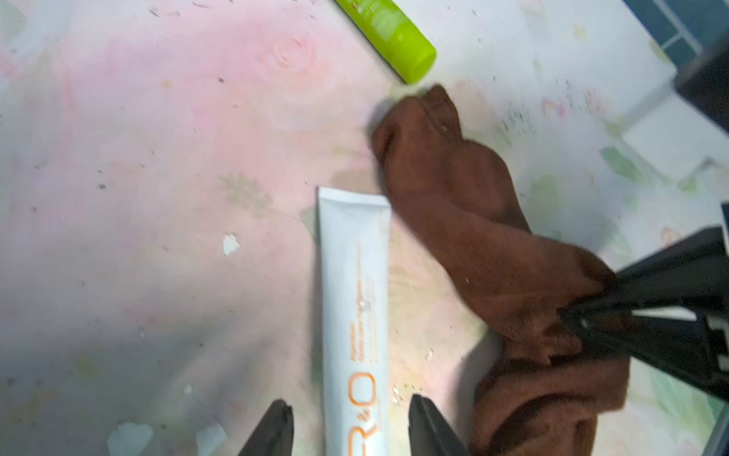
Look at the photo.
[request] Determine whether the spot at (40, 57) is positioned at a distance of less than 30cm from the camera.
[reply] Yep
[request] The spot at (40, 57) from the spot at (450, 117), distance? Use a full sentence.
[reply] The spot at (450, 117) lies at a distance from the spot at (40, 57) of about 25.9cm.
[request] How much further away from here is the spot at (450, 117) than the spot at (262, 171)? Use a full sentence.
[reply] With the spot at (262, 171) set to zero depth, the spot at (450, 117) sits at 4.6cm.
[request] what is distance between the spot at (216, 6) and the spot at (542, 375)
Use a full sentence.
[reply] Going straight from the spot at (216, 6) to the spot at (542, 375) covers 29.9cm.
